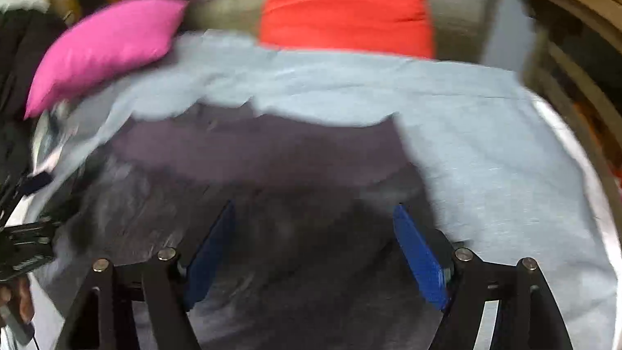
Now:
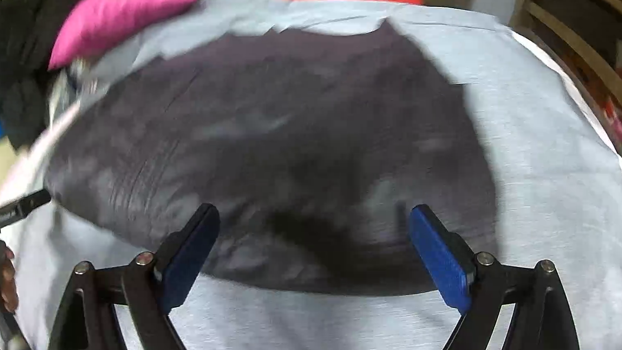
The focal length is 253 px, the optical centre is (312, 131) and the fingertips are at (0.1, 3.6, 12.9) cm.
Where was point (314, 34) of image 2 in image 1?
[300, 123]
